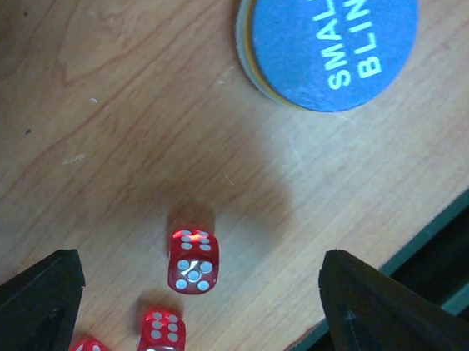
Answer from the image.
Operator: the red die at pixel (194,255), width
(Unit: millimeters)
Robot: 15
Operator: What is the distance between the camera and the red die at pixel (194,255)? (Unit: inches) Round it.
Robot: 4
